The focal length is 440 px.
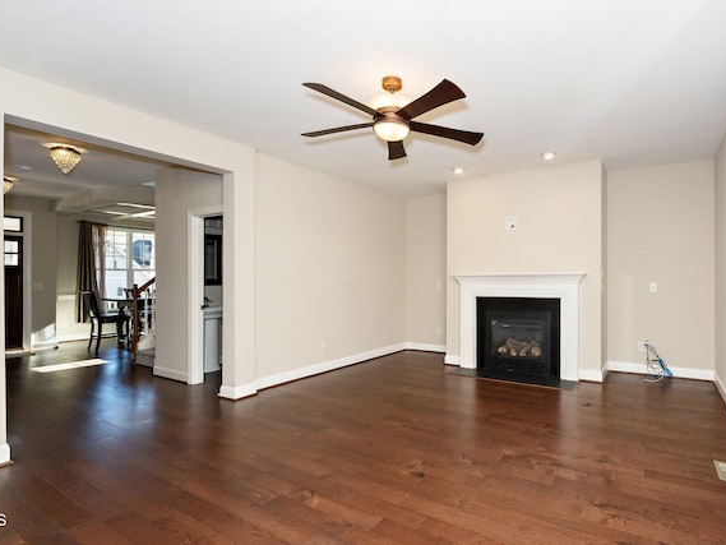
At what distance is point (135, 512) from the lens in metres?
2.34

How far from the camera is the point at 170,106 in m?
3.54

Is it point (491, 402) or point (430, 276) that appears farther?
point (430, 276)

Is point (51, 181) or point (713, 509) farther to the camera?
point (51, 181)

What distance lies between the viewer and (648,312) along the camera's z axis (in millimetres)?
5418

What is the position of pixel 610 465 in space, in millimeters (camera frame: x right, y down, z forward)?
(1608, 1250, 2836)

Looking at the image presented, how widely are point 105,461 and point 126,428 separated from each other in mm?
674

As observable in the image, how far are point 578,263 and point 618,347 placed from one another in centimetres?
134

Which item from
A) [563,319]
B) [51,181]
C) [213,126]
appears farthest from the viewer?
[51,181]

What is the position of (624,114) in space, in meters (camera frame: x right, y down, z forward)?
(2.17, -1.31, 3.62)

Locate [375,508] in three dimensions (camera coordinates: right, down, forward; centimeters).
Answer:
(7, 125, 235)

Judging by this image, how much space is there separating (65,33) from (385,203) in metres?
4.88

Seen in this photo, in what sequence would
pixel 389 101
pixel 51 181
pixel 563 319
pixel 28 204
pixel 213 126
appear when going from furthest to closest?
pixel 28 204 > pixel 51 181 > pixel 563 319 > pixel 213 126 > pixel 389 101

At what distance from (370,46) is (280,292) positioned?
3.11 m

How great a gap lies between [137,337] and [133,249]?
440 centimetres

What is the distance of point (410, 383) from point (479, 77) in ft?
11.0

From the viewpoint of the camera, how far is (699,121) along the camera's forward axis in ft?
12.4

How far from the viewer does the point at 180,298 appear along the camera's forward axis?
210 inches

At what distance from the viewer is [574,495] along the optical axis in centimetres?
244

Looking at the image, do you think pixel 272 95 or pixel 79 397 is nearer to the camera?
pixel 272 95

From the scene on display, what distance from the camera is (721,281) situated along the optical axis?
437 centimetres

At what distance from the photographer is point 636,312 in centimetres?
549

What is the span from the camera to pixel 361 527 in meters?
2.17
